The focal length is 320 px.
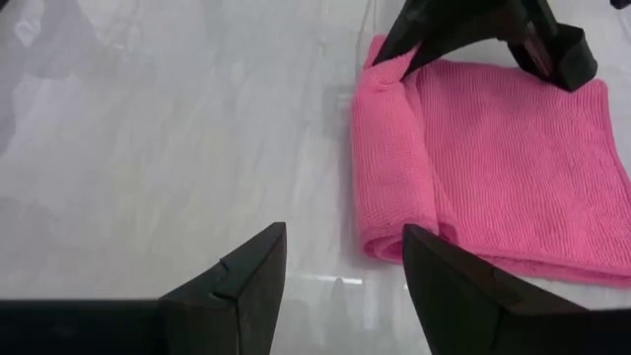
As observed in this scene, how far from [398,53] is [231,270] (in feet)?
0.58

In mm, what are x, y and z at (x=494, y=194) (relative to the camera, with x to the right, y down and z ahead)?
(103, 10, 184)

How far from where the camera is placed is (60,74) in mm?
195

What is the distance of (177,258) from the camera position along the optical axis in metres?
0.16

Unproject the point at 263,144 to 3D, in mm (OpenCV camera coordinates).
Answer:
(-32, -20, 193)

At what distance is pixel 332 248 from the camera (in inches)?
6.75

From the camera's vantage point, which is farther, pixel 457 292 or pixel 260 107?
pixel 260 107

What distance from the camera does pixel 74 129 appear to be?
18.2cm

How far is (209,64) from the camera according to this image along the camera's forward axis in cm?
21.2

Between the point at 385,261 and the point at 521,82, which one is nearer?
the point at 385,261

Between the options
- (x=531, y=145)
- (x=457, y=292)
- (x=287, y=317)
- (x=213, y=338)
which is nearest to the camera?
(x=213, y=338)

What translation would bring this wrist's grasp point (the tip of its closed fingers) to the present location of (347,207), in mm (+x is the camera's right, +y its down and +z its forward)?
(7, -2, 73)

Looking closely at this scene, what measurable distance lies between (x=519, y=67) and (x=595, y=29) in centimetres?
11.0

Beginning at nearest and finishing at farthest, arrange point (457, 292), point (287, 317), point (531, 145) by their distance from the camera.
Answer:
1. point (457, 292)
2. point (287, 317)
3. point (531, 145)

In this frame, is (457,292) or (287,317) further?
(287,317)

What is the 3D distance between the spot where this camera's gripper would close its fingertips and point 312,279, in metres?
0.07

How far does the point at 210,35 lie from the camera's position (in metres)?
0.22

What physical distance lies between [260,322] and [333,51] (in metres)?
0.20

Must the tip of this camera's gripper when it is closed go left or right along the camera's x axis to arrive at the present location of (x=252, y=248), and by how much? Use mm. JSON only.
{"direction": "left", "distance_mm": 27}

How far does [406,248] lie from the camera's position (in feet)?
0.33

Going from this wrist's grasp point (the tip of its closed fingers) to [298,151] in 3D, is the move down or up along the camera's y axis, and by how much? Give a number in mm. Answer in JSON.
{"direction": "up", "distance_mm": 35}

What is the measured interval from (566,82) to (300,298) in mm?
221

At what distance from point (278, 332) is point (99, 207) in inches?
4.48

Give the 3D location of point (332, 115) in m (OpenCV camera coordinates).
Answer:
(0.010, -0.040, 0.206)

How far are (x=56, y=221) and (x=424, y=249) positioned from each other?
17.9 cm

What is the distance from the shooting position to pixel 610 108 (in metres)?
0.23

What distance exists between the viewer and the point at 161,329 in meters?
0.04
